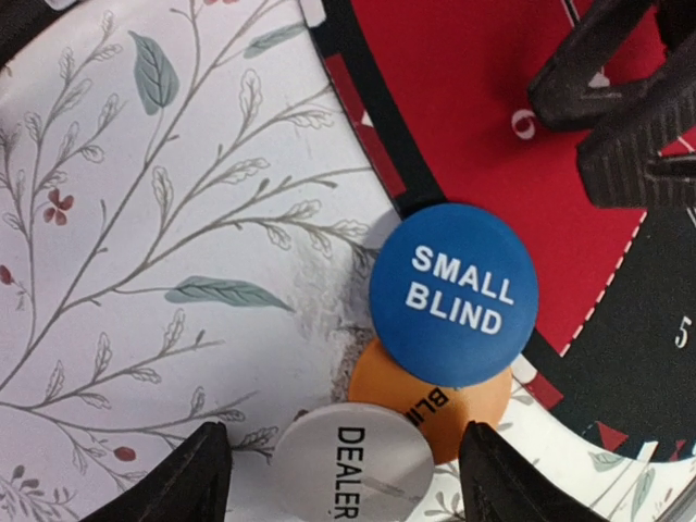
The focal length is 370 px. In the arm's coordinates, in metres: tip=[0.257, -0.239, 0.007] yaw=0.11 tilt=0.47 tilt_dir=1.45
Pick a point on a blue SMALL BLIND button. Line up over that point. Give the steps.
Blue SMALL BLIND button: at (454, 293)
Spot straight below the gripper: (346, 443)
Offset right in the image: about 0.028 m
Offset up in the image: about 0.042 m
Image right, in the arm's axes = (cos(yaw), sin(yaw)) = (cos(0.11), sin(0.11)) = (0.994, 0.110)
Image up, in the arm's axes = (-sin(yaw), cos(yaw)) = (-0.110, 0.994)
Move = offset right * image right + offset up * image up = 0.028 * (0.994, 0.110) + 0.042 * (-0.110, 0.994) = (0.023, 0.045) m
New position = tip + move = (0.257, -0.239) + (0.023, 0.045) = (0.280, -0.194) m
Length of the move = sqrt(0.023^2 + 0.045^2) = 0.051 m
Lined up before moving (within 0.02 m)? 0.051 >= 0.02, so no
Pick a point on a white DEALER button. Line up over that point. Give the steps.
White DEALER button: at (353, 467)
Spot straight below the gripper: (346, 443)
Offset right in the image: about 0.002 m
Offset up in the image: about -0.007 m
Image right, in the arm's axes = (cos(yaw), sin(yaw)) = (cos(0.11), sin(0.11)) = (0.994, 0.110)
Image up, in the arm's axes = (-sin(yaw), cos(yaw)) = (-0.110, 0.994)
Move = offset right * image right + offset up * image up = 0.002 * (0.994, 0.110) + (-0.007) * (-0.110, 0.994) = (0.003, -0.007) m
New position = tip + move = (0.257, -0.239) + (0.003, -0.007) = (0.260, -0.246) m
Length of the move = sqrt(0.003^2 + (-0.007)^2) = 0.008 m
Lined up before moving (within 0.02 m)? 0.008 < 0.02, so yes
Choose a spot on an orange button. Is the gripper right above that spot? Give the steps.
Orange button: at (435, 411)
Spot straight below the gripper: (346, 443)
Offset right in the image: about 0.025 m
Offset up in the image: about 0.008 m
Image right, in the arm's axes = (cos(yaw), sin(yaw)) = (cos(0.11), sin(0.11)) = (0.994, 0.110)
Image up, in the arm's axes = (-sin(yaw), cos(yaw)) = (-0.110, 0.994)
Move = offset right * image right + offset up * image up = 0.025 * (0.994, 0.110) + 0.008 * (-0.110, 0.994) = (0.024, 0.011) m
New position = tip + move = (0.257, -0.239) + (0.024, 0.011) = (0.281, -0.228) m
Length of the move = sqrt(0.024^2 + 0.011^2) = 0.026 m
Lined up (within 0.02 m)? 0.026 >= 0.02, so no
